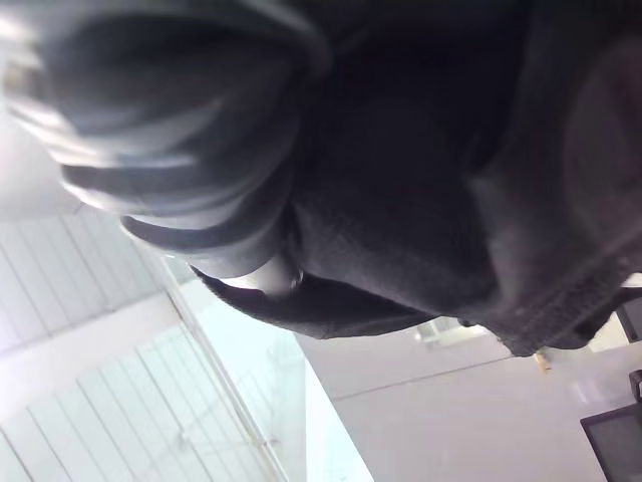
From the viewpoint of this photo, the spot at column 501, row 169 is 8.7 centimeters away.
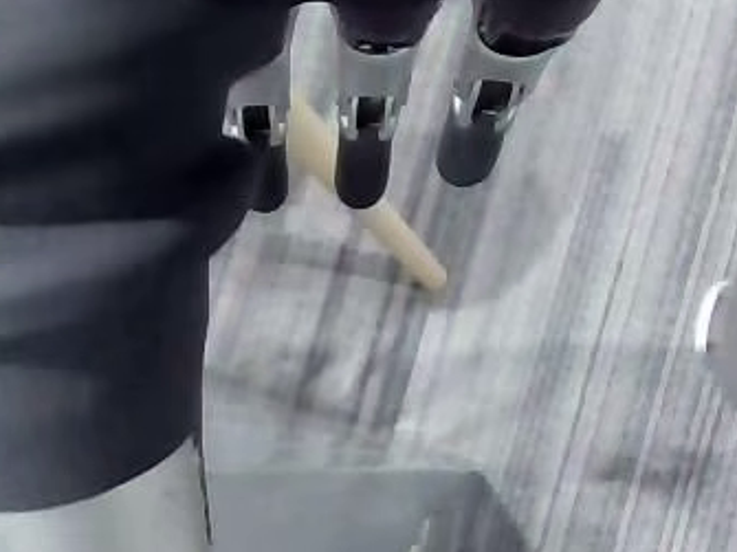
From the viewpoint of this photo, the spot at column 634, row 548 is 52.5 centimeters away.
